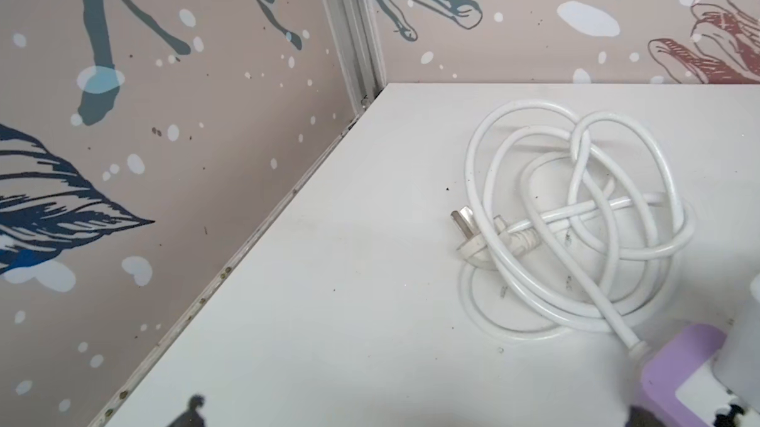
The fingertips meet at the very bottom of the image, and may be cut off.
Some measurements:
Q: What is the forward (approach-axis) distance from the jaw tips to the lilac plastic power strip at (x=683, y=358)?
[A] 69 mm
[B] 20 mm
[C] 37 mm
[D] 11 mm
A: [A]
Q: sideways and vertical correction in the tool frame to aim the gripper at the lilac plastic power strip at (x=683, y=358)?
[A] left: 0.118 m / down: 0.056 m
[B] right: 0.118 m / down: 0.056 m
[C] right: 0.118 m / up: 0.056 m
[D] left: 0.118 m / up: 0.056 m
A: [B]
